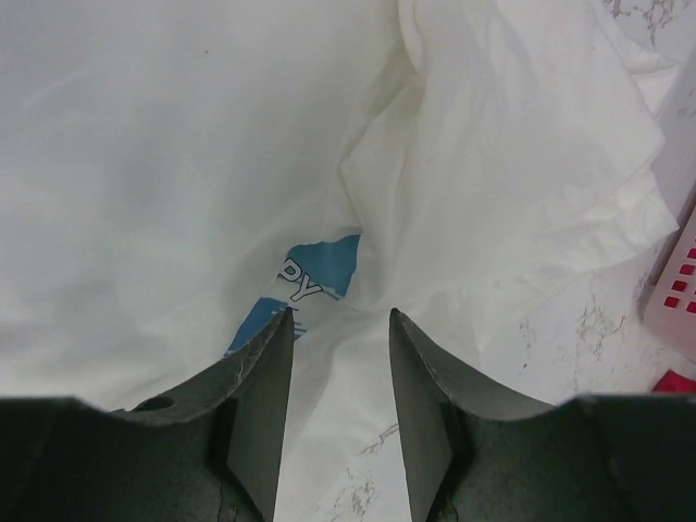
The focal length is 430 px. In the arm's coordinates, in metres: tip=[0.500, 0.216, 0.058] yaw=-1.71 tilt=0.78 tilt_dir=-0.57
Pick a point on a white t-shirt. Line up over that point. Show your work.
White t-shirt: pixel (163, 163)
Spot straight below the gripper: (308, 296)
Error right in the picture ≈ -0.053 m
Error up in the picture ≈ 0.054 m
Picture right, in the arm's axes = (cos(yaw), sin(yaw)) = (cos(-1.71), sin(-1.71)) = (-0.139, -0.990)
Picture up, in the arm's axes = (-sin(yaw), cos(yaw)) = (0.990, -0.139)
Move = error right × picture right + error up × picture up = -0.053 × (-0.139, -0.990) + 0.054 × (0.990, -0.139) = (0.061, 0.045) m
Target = tip + move = (0.500, 0.216) + (0.061, 0.045) = (0.561, 0.261) m
Length of the move = √(0.061² + 0.045²) = 0.076 m
Lined up before the move (within 0.02 m)? 0.076 ≥ 0.02, so no
